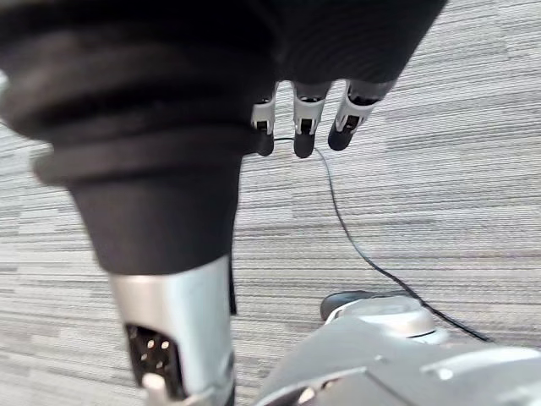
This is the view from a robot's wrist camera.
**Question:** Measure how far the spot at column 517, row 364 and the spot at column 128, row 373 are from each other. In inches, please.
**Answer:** Close to 33.6 inches.

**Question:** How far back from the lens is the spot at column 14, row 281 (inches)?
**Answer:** 38.2 inches.

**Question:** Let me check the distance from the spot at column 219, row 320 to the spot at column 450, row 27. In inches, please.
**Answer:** Around 33.6 inches.

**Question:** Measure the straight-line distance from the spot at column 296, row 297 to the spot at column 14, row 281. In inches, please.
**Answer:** Roughly 43.4 inches in a straight line.

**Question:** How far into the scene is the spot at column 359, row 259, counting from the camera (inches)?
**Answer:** Looks like 22.0 inches.

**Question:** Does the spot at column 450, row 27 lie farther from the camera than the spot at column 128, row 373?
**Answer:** no

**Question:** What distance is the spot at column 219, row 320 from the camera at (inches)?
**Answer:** Looks like 2.6 inches.

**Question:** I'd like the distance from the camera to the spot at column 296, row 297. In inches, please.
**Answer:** About 23.1 inches.

